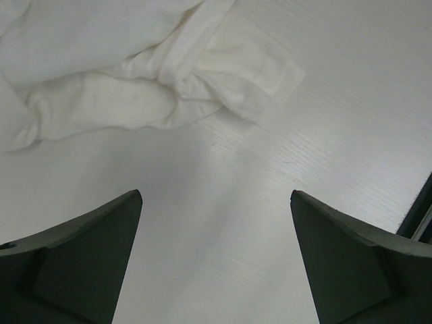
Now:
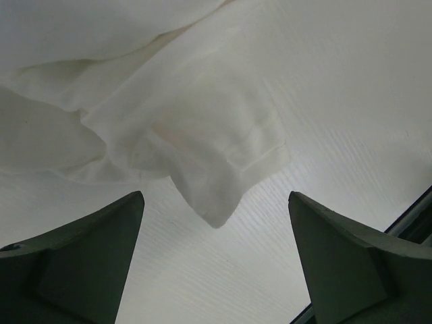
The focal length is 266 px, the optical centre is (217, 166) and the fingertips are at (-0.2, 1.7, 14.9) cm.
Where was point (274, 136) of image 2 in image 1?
[282, 59]
